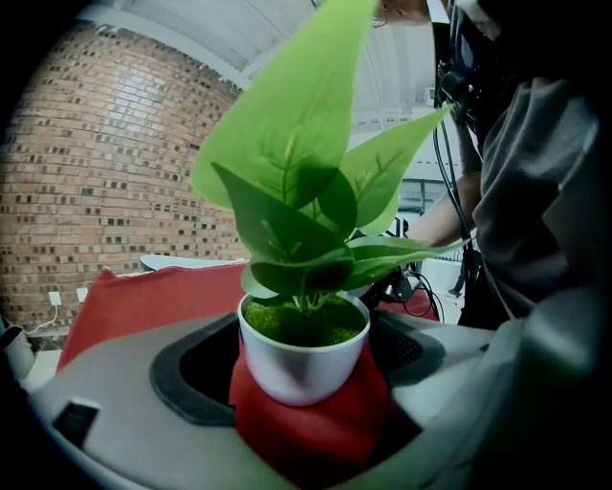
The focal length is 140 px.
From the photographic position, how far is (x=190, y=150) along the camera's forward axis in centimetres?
100.1

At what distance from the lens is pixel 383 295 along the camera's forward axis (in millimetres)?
220

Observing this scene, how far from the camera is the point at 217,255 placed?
1.421 meters

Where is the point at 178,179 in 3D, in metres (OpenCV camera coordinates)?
(-1.138, -0.573, 0.971)

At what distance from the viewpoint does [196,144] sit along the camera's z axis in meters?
1.033

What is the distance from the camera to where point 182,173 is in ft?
3.245

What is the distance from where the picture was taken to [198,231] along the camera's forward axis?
3.985 ft

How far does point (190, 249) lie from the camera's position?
116.4 centimetres

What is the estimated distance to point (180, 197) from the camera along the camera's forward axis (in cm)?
101.9

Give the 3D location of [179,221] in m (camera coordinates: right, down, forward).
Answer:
(-1.141, -0.204, 1.044)

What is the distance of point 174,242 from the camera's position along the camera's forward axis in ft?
3.358
